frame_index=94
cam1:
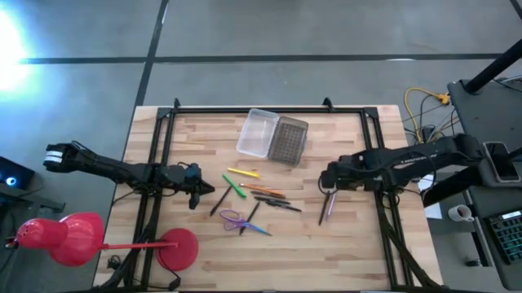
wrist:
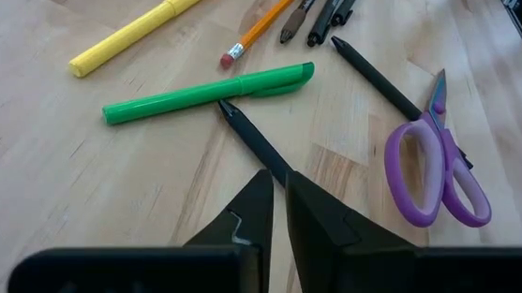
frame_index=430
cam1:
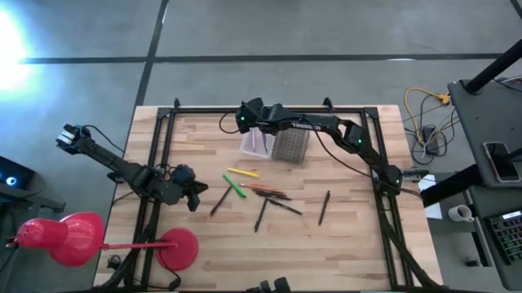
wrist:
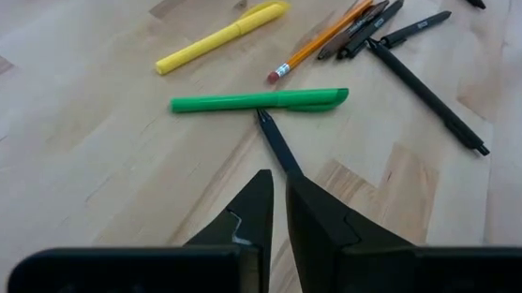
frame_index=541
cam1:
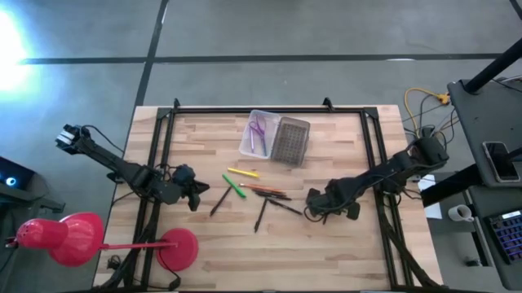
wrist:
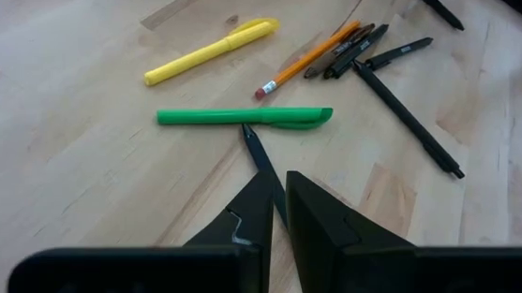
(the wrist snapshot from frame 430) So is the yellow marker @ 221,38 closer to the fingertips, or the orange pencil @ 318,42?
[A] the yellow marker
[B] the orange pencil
[A] the yellow marker
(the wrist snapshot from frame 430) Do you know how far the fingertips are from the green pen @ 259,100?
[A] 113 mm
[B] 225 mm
[A] 113 mm
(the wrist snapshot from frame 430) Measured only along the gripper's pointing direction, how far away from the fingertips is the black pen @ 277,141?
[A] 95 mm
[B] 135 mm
[A] 95 mm
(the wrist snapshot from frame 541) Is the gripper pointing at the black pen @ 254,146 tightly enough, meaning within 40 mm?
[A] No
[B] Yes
[B] Yes
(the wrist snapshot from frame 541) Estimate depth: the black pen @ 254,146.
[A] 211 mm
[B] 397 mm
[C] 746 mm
[A] 211 mm
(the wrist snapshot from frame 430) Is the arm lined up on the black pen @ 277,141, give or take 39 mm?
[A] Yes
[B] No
[A] Yes
